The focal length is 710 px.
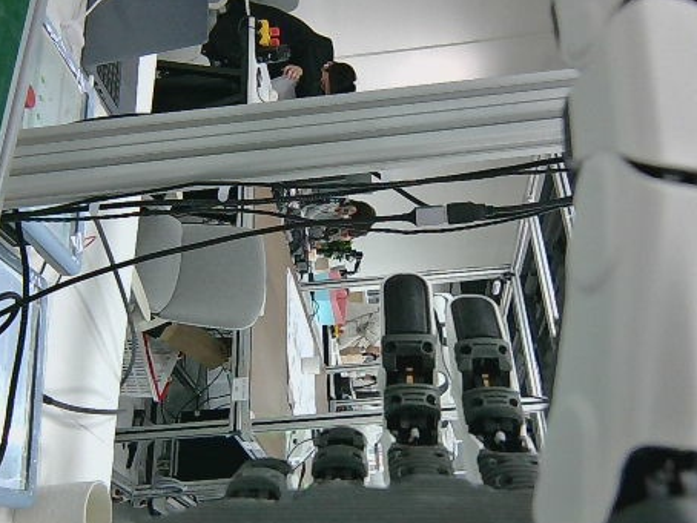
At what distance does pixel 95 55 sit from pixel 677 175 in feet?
3.99

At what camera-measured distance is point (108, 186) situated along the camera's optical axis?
1.837ft

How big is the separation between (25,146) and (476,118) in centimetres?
35.7

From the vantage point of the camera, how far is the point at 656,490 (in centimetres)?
8.4

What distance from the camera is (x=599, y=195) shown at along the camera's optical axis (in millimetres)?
103

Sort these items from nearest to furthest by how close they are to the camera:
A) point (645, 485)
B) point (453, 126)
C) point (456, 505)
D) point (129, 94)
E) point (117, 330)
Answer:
point (645, 485) < point (456, 505) < point (453, 126) < point (117, 330) < point (129, 94)

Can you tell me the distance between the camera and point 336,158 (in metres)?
0.55

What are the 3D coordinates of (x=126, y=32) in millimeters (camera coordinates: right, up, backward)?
(-372, 383, -1209)

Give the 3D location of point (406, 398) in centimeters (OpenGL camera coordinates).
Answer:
(1.9, -4.5, -23.3)

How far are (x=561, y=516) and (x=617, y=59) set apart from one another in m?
0.08

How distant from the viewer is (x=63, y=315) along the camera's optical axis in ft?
3.40

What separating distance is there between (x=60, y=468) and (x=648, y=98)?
1011 millimetres

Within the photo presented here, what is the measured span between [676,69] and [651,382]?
6.3cm

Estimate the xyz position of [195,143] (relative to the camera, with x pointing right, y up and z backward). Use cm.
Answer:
(-11.9, 9.2, -55.9)

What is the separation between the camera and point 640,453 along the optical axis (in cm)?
8.5

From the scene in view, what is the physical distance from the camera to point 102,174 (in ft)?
1.83

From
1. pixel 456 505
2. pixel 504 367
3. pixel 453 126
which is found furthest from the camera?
pixel 453 126

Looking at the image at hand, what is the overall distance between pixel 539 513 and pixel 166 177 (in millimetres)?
500

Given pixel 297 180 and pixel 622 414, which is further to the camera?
pixel 297 180

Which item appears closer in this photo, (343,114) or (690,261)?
(690,261)

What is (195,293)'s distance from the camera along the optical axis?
1.88m

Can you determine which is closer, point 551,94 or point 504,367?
point 504,367

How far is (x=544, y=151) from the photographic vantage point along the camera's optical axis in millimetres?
558
